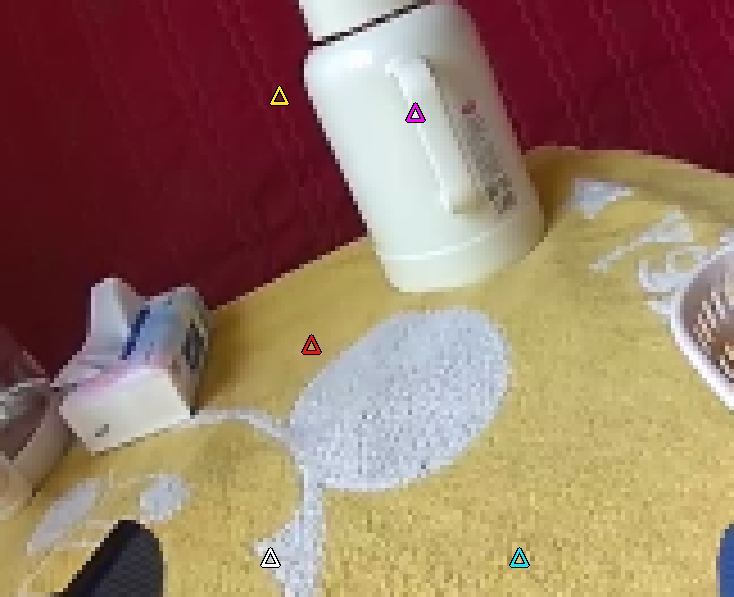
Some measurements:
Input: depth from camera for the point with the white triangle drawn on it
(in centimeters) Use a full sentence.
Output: The point with the white triangle drawn on it sits 30.6 centimetres from the camera.
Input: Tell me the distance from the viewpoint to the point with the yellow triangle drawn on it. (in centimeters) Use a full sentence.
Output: From where the picture was taken, the point with the yellow triangle drawn on it is about 96.6 centimetres away.
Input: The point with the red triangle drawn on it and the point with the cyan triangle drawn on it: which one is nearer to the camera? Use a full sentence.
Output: Checking the point with the red triangle drawn on it against the point with the cyan triangle drawn on it, the one with less depth is the point with the cyan triangle drawn on it.
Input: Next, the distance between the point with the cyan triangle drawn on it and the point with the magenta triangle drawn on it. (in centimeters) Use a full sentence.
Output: From the point with the cyan triangle drawn on it to the point with the magenta triangle drawn on it it is 25.2 centimetres.
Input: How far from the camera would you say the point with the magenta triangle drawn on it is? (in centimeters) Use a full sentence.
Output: From the lens, the point with the magenta triangle drawn on it is about 39.0 centimetres away.
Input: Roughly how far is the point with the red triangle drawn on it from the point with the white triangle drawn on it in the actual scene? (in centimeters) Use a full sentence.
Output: Going straight from the point with the red triangle drawn on it to the point with the white triangle drawn on it covers 19.6 centimetres.
